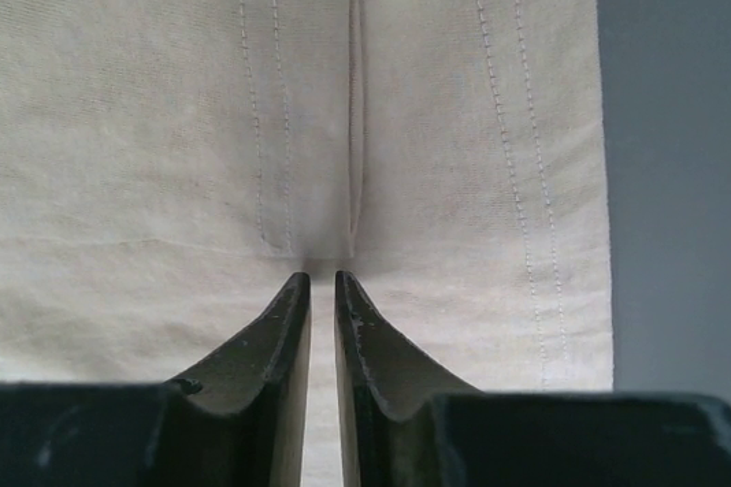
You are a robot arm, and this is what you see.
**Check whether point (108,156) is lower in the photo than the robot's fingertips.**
No.

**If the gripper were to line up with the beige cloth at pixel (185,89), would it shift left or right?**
My answer: left.

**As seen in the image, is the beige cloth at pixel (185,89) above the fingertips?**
Yes.

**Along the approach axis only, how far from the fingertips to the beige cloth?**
Around 0.5 inches forward.

